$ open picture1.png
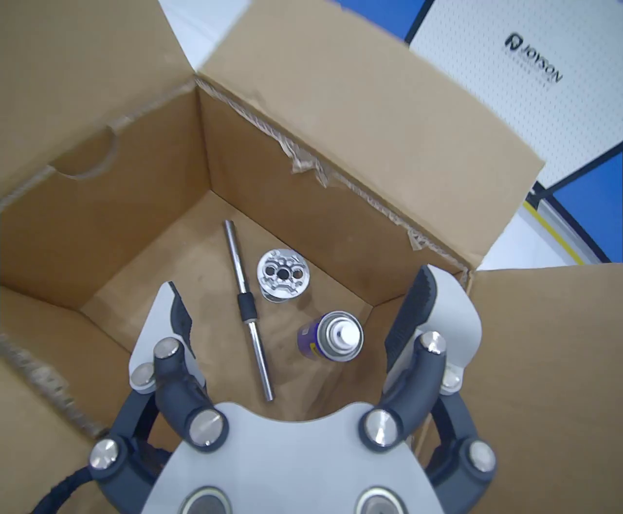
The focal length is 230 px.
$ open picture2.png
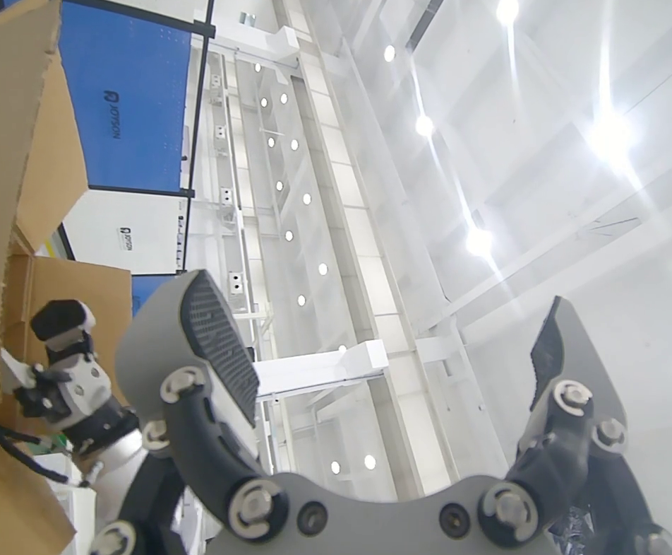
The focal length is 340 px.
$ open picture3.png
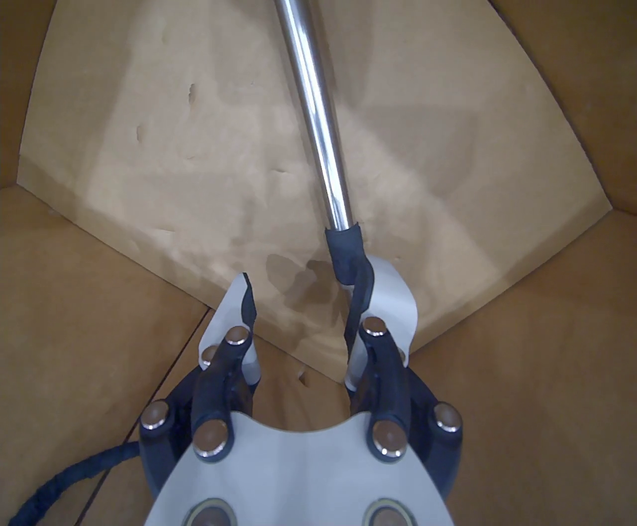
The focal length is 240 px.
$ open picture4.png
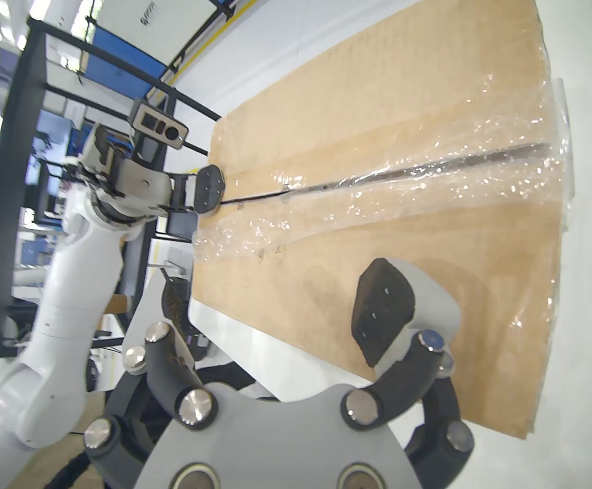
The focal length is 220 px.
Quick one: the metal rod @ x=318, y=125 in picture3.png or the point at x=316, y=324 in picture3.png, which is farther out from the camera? the point at x=316, y=324 in picture3.png
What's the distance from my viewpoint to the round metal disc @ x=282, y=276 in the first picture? approx. 10.0 in
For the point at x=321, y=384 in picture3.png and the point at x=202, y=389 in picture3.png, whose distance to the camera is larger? the point at x=321, y=384 in picture3.png
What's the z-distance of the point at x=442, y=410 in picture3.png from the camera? approx. 2.7 in
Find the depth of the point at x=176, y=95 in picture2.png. approx. 88.2 in
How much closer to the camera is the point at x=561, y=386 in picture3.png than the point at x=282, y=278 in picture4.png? 3.2 in
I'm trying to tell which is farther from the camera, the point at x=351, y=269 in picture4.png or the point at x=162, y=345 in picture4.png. the point at x=351, y=269 in picture4.png
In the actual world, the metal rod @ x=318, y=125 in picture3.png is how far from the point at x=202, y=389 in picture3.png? approx. 4.2 in
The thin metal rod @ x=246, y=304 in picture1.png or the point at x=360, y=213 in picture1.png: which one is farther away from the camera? the thin metal rod @ x=246, y=304 in picture1.png
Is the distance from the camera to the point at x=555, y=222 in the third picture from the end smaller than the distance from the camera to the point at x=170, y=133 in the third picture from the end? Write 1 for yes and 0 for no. 0
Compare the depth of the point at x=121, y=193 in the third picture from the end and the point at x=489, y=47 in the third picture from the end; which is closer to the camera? the point at x=121, y=193 in the third picture from the end
